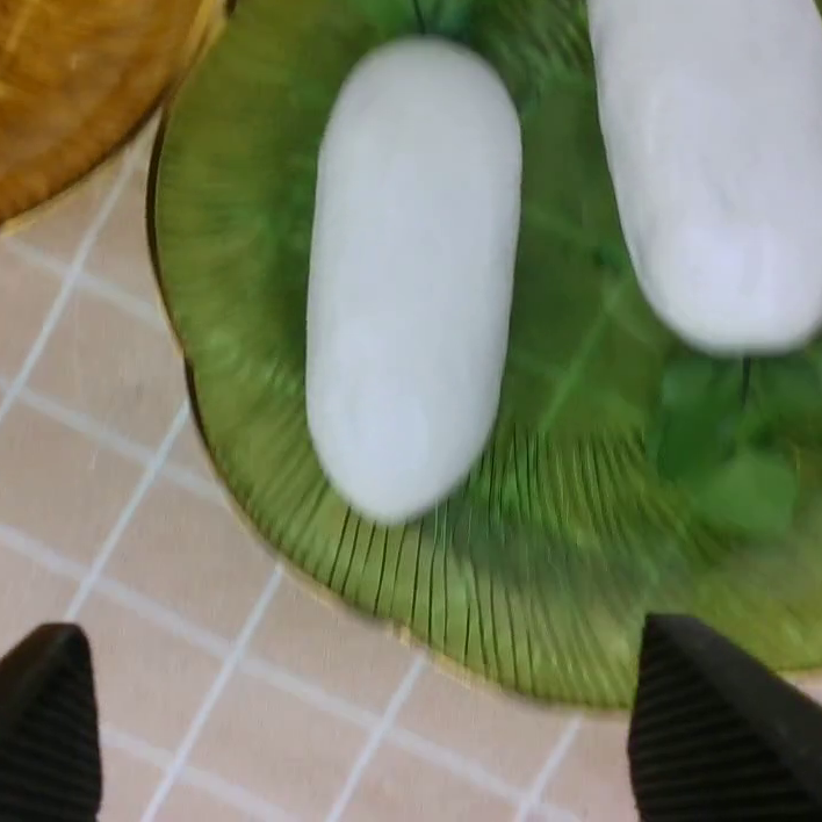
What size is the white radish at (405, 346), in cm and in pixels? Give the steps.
True size ~ 12.6 cm
Endpoints: (391, 521), (431, 39)
Apparent size = sqrt((431 - 391)**2 + (521 - 39)**2) = 484 px
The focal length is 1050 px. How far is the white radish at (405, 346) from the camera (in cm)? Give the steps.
Distance from the camera = focal length * true size / apparent size = 1050 * 12.6 / 484 = 27.3 cm
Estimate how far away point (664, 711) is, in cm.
10.6
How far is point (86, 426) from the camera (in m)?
0.315
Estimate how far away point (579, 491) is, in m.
0.311
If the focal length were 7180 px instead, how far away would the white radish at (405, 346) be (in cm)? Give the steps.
Distance from the camera = focal length * true size / apparent size = 7180 * 12.6 / 484 = 186.9 cm
